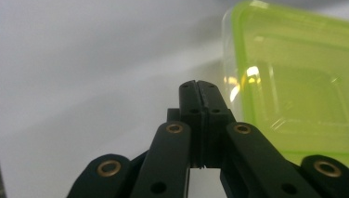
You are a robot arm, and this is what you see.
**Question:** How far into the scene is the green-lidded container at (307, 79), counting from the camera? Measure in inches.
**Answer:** 7.4 in

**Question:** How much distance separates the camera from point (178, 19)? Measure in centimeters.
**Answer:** 17.5 cm

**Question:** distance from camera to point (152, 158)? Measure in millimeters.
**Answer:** 62 mm

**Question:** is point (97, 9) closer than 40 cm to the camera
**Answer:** yes

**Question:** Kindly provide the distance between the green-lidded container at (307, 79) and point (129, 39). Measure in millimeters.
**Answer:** 168 mm

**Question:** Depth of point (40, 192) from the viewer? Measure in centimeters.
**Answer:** 11.1 cm

